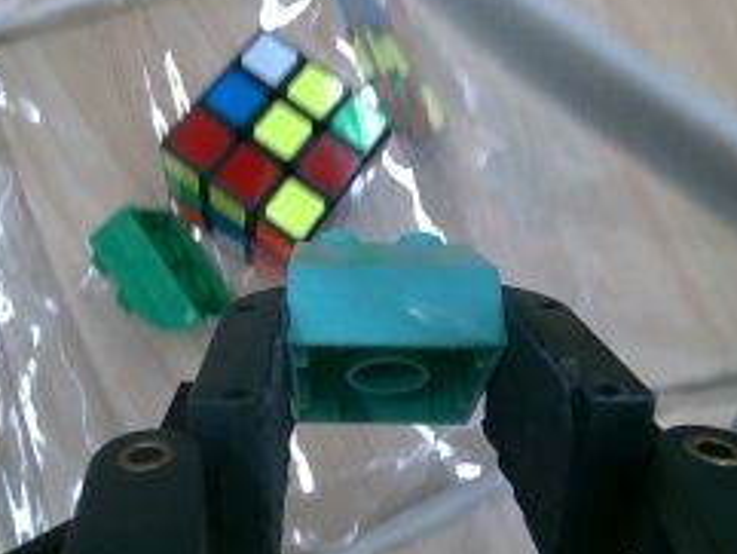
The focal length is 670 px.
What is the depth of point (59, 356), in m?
0.242
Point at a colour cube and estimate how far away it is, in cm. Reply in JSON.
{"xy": [270, 148], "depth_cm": 20.9}
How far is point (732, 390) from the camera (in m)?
0.277
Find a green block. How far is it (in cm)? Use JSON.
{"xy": [148, 255], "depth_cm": 21.8}
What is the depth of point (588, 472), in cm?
7.2
